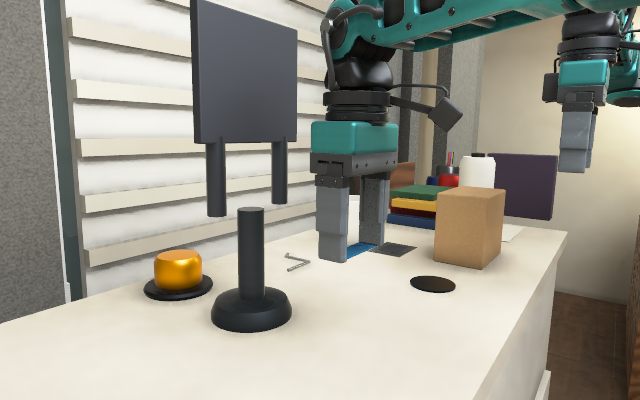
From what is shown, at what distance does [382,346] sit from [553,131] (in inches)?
99.23

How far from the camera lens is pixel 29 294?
2.393 ft

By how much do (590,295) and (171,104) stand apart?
2.618 m

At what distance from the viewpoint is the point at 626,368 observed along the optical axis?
177.8 centimetres

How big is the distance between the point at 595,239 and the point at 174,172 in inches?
97.05

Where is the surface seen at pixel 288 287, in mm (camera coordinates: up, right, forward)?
(-134, -48, 654)

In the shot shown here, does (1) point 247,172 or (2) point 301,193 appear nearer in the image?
(1) point 247,172

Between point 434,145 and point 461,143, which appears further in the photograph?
point 461,143

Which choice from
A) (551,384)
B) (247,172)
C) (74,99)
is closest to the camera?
(74,99)

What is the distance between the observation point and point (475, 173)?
3.635 feet

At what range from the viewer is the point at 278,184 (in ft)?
1.851

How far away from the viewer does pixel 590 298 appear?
8.309 feet

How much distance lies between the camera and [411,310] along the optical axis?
1.893 feet

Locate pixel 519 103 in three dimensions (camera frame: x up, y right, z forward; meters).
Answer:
(0.595, 1.231, 2.633)

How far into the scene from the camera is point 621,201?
2.397 meters

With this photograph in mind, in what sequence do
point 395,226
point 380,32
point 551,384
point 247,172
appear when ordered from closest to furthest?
point 380,32
point 395,226
point 247,172
point 551,384

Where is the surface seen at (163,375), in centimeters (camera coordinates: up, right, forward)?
(-17.1, -15.3, 41.6)

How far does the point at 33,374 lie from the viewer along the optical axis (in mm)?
414

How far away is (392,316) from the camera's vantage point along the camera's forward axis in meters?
0.557

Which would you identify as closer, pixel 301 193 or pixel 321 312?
pixel 321 312

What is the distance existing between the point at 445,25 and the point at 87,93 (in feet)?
2.432

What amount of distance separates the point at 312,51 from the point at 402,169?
1.604ft

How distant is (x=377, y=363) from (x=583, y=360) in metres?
1.833
